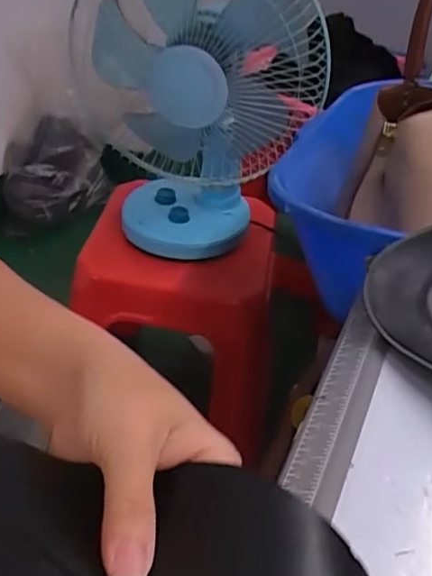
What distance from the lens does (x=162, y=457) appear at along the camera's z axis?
0.228m

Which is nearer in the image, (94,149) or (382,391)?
(382,391)

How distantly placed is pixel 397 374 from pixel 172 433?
0.687 feet

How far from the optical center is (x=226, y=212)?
96.3cm

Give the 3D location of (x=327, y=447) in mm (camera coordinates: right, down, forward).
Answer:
(68, 97, 356)

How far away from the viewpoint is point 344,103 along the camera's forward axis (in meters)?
0.766

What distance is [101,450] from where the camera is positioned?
0.216m

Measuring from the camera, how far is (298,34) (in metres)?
0.669

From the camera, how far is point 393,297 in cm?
43.0

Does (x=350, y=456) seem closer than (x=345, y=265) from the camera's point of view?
Yes

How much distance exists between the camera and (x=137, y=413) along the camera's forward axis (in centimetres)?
22.8

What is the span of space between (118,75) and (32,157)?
1014 millimetres

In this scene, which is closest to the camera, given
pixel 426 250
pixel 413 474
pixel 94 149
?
pixel 413 474

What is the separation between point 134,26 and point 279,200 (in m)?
0.376

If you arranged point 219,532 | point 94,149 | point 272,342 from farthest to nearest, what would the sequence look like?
point 94,149 > point 272,342 > point 219,532

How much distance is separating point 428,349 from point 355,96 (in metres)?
0.479

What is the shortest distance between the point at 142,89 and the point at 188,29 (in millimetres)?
105

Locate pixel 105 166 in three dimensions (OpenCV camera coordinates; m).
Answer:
(-0.333, -0.365, 1.730)

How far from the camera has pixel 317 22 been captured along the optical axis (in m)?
0.672

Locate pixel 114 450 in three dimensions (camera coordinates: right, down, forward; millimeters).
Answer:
(-38, 60, 215)

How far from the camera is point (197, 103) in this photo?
0.726 metres

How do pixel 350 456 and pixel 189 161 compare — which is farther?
pixel 189 161

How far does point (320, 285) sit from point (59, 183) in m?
1.230
